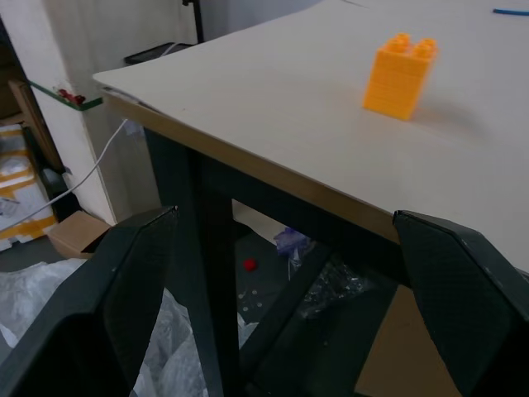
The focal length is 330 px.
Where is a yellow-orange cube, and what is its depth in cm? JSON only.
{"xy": [399, 76], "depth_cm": 20.8}
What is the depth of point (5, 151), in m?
1.129
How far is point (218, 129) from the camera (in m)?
0.214
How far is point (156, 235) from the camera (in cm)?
8.4
